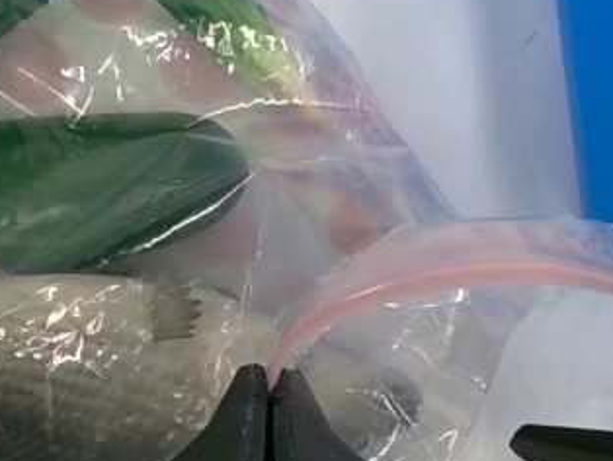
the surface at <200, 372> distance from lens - 20.1 cm
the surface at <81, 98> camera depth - 22.3 cm
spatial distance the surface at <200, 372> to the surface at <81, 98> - 8.7 cm
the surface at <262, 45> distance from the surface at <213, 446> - 17.1 cm
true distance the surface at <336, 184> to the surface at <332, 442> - 15.1 cm
